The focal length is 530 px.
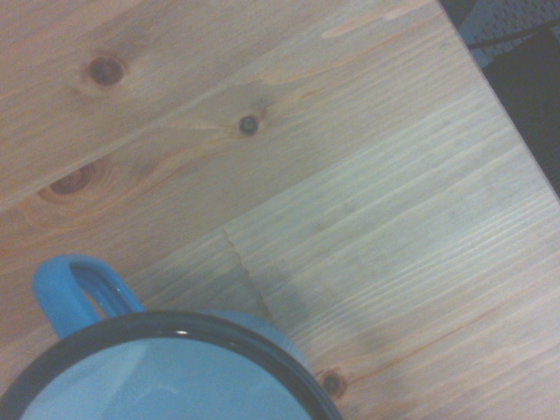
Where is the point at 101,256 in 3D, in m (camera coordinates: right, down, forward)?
(-0.067, 0.015, 0.203)

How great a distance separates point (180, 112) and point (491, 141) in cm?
11.9

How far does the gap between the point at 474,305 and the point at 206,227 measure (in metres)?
0.10

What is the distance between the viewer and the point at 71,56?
20.9 centimetres

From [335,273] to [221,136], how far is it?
0.07 metres

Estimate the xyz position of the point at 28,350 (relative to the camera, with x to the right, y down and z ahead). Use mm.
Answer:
(-93, 50, 200)

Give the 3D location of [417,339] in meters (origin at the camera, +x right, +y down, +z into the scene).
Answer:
(0.052, 0.045, 0.196)

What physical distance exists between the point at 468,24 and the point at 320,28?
83.0 cm

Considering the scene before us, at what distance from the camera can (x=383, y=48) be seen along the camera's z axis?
206 millimetres

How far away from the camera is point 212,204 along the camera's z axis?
0.20 m

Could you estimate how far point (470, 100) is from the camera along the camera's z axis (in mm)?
203

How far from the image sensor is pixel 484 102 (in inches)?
7.99

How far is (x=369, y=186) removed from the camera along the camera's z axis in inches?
7.93

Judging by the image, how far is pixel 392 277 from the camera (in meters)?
0.20

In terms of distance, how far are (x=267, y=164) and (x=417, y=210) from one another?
60 millimetres

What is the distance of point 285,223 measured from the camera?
0.20 metres

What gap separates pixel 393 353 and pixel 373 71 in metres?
0.11

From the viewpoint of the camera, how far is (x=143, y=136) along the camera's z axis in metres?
0.21
